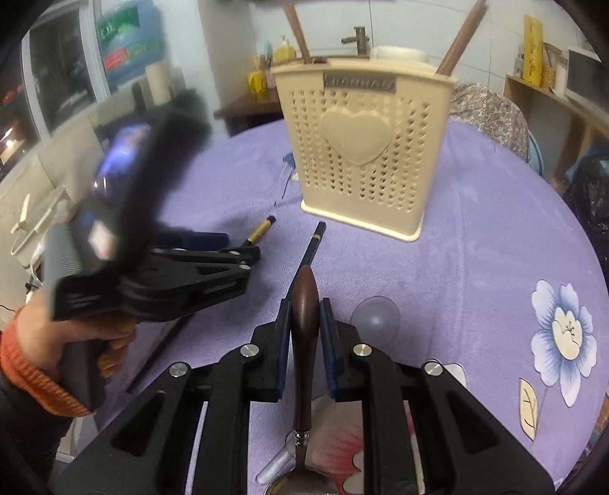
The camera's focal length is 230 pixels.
Relative to the camera, the spot at pixel (460, 372) sits at a depth of 4.9 inches.
The z-distance from the camera to the spot at pixel (414, 173) is 6.4 inches.
The spot at pixel (180, 330) is at a depth of 7.0 inches.
The image puts the spot at pixel (439, 83) at a depth of 3.9 inches.
The extra depth of the spot at pixel (446, 220) over the spot at pixel (417, 180) is 2.4 inches.
The distance from the spot at pixel (460, 372) to the spot at pixel (441, 126) is 6.9 inches.
